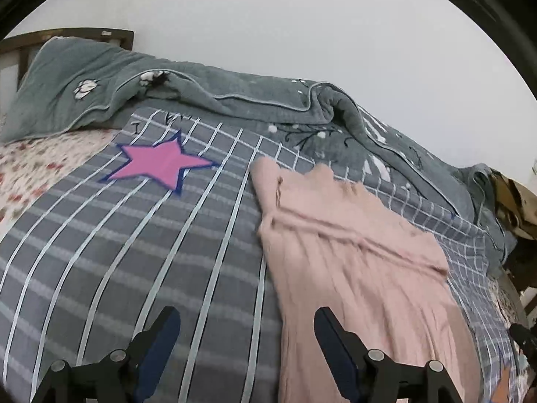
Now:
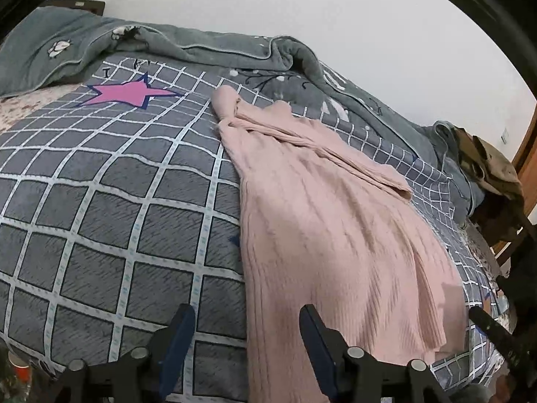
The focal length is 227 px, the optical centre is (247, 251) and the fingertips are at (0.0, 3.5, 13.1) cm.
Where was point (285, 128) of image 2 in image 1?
[329, 220]
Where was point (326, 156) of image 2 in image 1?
[368, 247]
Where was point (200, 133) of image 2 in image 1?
[242, 242]
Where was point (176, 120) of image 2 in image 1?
[214, 218]
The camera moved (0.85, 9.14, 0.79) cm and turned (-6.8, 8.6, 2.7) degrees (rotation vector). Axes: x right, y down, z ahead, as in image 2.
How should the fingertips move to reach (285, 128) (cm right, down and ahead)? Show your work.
In image 1: (329, 220)
Lens distortion: too large to triangulate
Depth by eye: about 28.4 cm
Right of the camera: about 5.3 cm
Down from the camera: about -17.3 cm
Offset = (right, down, depth) - fingertips = (5.3, -17.3, 28.4) - (0.0, 3.5, 13.1) = (5.3, -20.8, 15.3) cm
Is that point where the fingertips would close? no
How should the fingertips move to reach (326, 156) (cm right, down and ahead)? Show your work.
In image 1: (368, 247)
Lens distortion: too large to triangulate
Depth by eye: about 29.0 cm
Right of the camera: about 11.3 cm
Down from the camera: about -13.6 cm
Offset = (right, down, depth) - fingertips = (11.3, -13.6, 29.0) - (0.0, 3.5, 13.1) = (11.3, -17.1, 15.9) cm
Is that point where the fingertips would close? no
